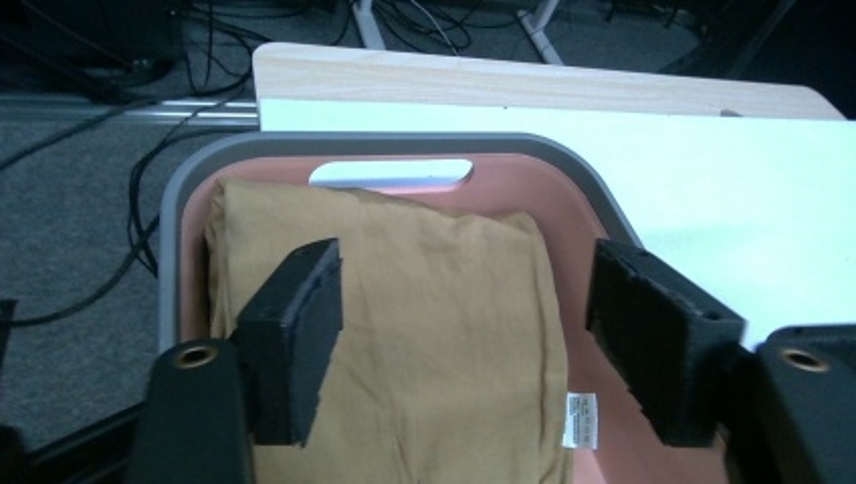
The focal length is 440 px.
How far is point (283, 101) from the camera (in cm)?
31.9
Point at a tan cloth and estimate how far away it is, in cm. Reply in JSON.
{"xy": [441, 410], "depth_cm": 20.1}
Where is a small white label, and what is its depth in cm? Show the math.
Position in the image: (580, 418)
Endpoints: (580, 394), (580, 446)
Size in the image = 446 - 394 = 52 px
Real size: about 2.4 cm
Distance from the camera = focal length * real size / size in the image = 440 * 2.4 / 52 = 20.3 cm
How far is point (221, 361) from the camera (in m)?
0.064
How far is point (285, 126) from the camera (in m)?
0.306
